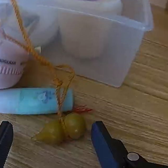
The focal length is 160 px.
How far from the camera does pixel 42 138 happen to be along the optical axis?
11.5cm

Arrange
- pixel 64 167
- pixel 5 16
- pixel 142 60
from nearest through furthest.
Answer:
pixel 64 167
pixel 5 16
pixel 142 60

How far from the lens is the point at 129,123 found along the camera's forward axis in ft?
0.450

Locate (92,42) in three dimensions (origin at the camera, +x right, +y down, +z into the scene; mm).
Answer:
(8, -33, 127)

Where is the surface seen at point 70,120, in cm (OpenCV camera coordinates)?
(-1.0, 2.7, 12.0)

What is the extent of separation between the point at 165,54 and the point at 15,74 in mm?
192

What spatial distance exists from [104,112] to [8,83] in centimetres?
8.6

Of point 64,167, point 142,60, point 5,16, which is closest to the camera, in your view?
point 64,167

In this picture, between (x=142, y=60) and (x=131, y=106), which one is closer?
(x=131, y=106)

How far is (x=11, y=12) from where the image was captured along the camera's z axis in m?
0.123

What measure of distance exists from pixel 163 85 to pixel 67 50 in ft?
0.368

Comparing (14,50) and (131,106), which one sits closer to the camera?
(14,50)

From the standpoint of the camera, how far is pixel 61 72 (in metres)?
0.168

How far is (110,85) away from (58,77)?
53mm

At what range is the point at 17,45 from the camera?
122mm

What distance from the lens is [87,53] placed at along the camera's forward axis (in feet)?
0.459

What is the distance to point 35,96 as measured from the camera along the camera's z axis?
13.0 centimetres

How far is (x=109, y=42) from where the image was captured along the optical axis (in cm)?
12.2

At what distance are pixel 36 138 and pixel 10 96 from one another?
1.69 inches

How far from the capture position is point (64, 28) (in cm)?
12.4

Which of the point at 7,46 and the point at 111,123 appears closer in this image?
the point at 7,46

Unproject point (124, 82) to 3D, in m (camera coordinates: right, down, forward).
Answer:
(0.043, -0.001, 0.166)

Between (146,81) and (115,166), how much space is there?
0.118 meters
